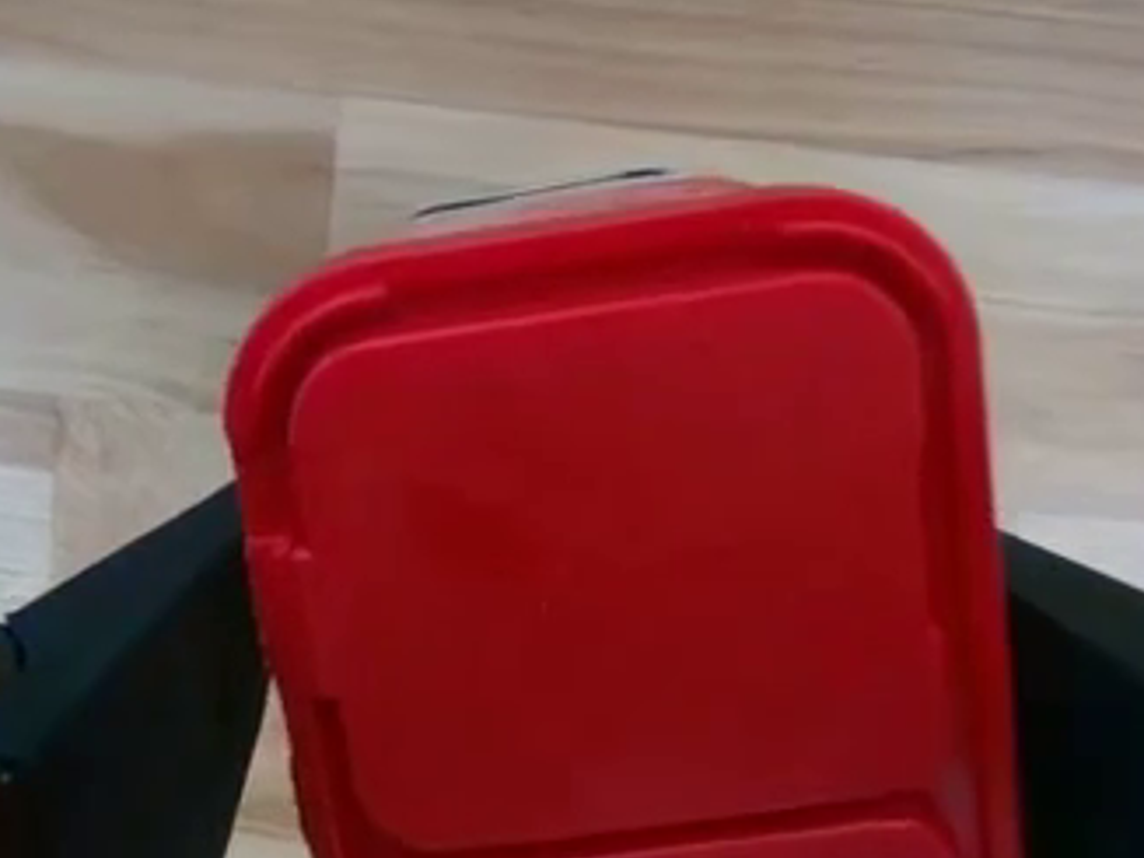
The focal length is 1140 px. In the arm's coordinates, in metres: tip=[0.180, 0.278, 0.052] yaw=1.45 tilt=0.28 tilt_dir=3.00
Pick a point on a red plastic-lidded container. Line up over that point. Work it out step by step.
Red plastic-lidded container: pixel (610, 414)
Where the gripper would land: (572, 531)
Offset right in the picture ≈ -0.001 m
Offset up in the picture ≈ 0.017 m
Picture right, in the arm's axes = (cos(yaw), sin(yaw)) = (cos(1.45), sin(1.45)) = (0.121, 0.993)
Picture up, in the arm's axes = (-sin(yaw), cos(yaw)) = (-0.993, 0.121)
Move = offset right × picture right + offset up × picture up = -0.001 × (0.121, 0.993) + 0.017 × (-0.993, 0.121) = (-0.017, 0.001) m
New position = tip + move = (0.180, 0.278) + (-0.017, 0.001) = (0.163, 0.279) m
Distance to move = √((-0.017)² + 0.001²) = 0.017 m
Lined up to begin with (within 0.02 m)? 0.017 < 0.02, so yes
